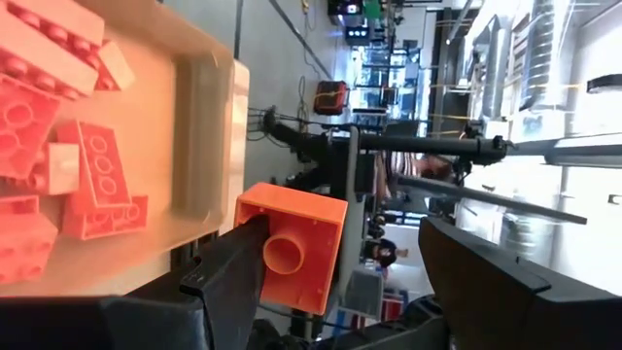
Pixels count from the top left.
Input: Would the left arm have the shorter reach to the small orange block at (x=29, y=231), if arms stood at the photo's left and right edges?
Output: yes
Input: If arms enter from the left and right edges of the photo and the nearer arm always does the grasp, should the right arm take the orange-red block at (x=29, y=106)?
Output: no
